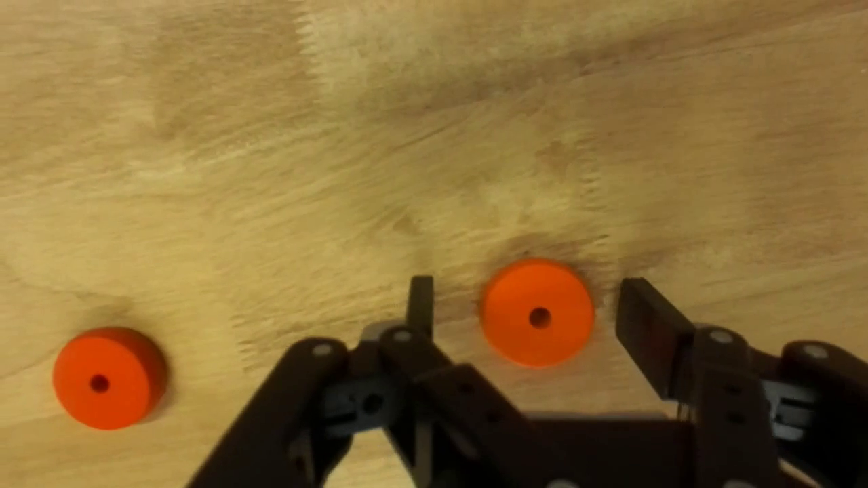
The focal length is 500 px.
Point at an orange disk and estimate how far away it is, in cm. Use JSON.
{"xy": [110, 364], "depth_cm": 17.7}
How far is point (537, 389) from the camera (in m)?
0.180
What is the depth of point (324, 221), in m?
0.174
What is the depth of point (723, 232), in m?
0.167
